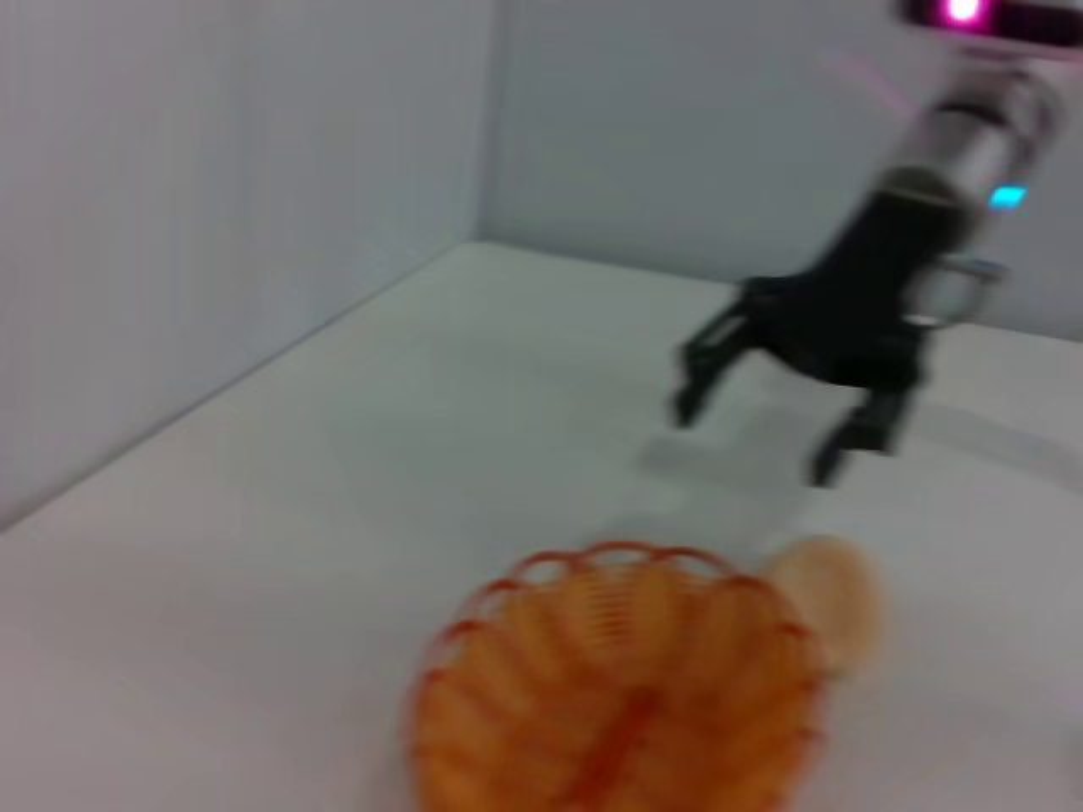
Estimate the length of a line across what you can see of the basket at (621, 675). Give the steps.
Physical size ≈ 13.6 cm
Edge pixels: (422, 676), (823, 676)
Size in the image = 823 − 422 = 401 px
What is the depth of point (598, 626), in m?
0.400
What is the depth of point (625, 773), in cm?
35.0
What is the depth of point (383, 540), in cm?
48.3
